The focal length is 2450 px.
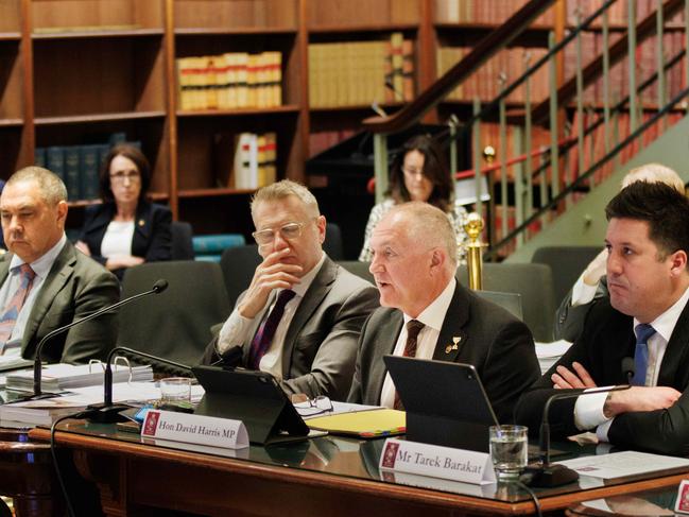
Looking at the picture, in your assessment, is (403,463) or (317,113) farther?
(317,113)

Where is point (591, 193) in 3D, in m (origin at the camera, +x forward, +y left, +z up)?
(11.73, -1.18, 0.31)

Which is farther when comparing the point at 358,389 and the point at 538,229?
the point at 538,229

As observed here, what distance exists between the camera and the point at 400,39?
14880 millimetres

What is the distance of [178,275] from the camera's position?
9653 mm

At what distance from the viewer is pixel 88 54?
45.1 feet

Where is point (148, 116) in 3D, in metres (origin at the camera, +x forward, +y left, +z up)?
(13.61, 1.09, 0.79)

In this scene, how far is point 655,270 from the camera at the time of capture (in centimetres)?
537

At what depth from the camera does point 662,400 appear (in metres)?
5.13

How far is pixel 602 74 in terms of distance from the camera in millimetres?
13722

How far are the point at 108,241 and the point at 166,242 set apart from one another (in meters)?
0.28

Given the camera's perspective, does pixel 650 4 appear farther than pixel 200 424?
Yes

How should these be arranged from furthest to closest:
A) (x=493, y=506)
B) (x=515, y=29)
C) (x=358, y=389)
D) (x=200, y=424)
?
1. (x=515, y=29)
2. (x=358, y=389)
3. (x=200, y=424)
4. (x=493, y=506)

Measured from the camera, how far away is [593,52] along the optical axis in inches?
573

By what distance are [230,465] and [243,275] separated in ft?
19.6

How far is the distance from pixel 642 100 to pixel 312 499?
29.3 feet

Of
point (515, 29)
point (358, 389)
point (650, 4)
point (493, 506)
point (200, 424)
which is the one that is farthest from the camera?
point (650, 4)

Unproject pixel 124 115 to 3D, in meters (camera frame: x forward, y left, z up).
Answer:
(13.44, 1.21, 0.79)

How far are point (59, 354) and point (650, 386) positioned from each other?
3.28m

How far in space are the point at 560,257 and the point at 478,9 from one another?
16.9ft

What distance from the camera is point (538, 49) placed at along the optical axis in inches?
581

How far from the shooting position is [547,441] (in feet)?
14.9

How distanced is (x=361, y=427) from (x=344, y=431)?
0.27ft
